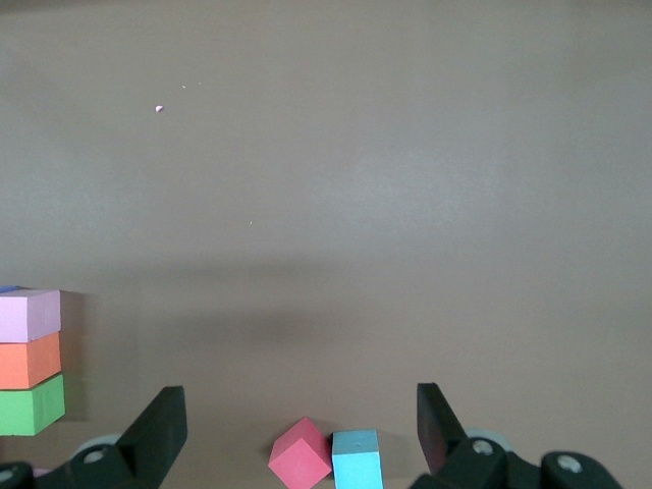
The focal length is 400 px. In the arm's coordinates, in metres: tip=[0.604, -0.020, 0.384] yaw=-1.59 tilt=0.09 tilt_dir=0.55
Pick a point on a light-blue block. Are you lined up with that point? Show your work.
Light-blue block: at (357, 455)
Where the gripper would land: (331, 277)
Error right in the image ≈ 0.033 m
Error up in the image ≈ -0.226 m
Image right, in the arm's axes = (cos(yaw), sin(yaw)) = (cos(-1.59), sin(-1.59)) = (-0.019, -1.000)
Image up, in the arm's axes = (-sin(yaw), cos(yaw)) = (1.000, -0.019)
Move = error right * image right + error up * image up = 0.033 * (-0.019, -1.000) + (-0.226) * (1.000, -0.019) = (-0.227, -0.029) m
Goal = tip + move = (0.604, -0.020) + (-0.227, -0.029) = (0.377, -0.049) m
Distance to move = sqrt((-0.227)^2 + (-0.029)^2) = 0.229 m
Lined up (within 0.02 m)? 0.229 >= 0.02, so no
